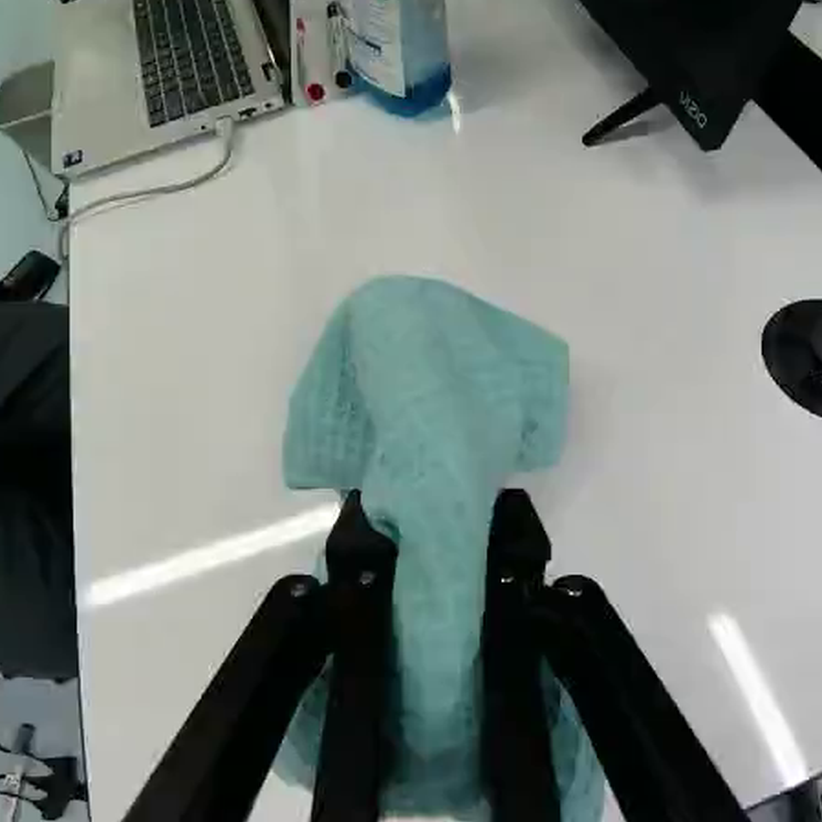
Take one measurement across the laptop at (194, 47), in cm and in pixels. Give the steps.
Real size ≈ 25.4 cm
Endpoints: (54, 95), (288, 16)
Size in the image = √((288 − 54)² + (95 − 16)²) = 247 px
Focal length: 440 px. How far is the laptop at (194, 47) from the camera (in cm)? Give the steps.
Depth = focal length × real size ÷ size in the image = 440 × 25.4 ÷ 247 = 45.2 cm
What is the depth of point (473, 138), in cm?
38.1
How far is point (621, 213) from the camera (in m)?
0.338
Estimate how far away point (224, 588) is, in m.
0.257
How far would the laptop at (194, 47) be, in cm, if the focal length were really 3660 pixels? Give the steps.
Depth = focal length × real size ÷ size in the image = 3660 × 25.4 ÷ 247 = 376.4 cm
